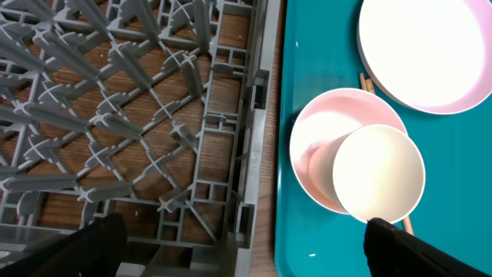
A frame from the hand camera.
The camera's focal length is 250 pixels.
Prompt: What's the distance from the claw tips to the white cup, in cm?
Response: 16.2 centimeters.

